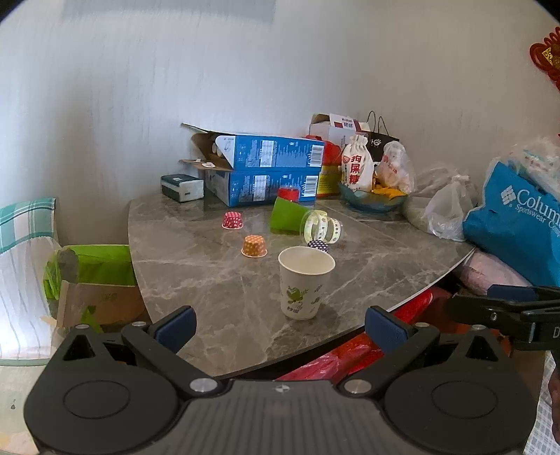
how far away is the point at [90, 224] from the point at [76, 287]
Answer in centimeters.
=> Roughly 43.8 centimetres
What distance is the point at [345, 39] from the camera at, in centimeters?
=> Roughly 90.7 centimetres
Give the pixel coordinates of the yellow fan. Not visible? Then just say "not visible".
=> not visible
